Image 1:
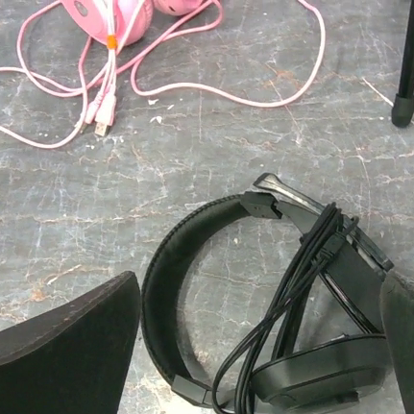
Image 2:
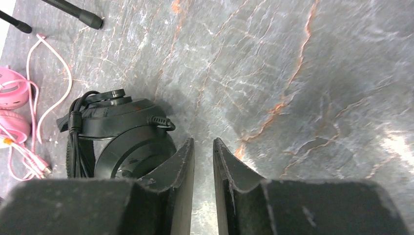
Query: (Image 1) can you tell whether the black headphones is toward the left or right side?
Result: Right.
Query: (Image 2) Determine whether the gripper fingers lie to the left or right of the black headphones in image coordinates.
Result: Right.
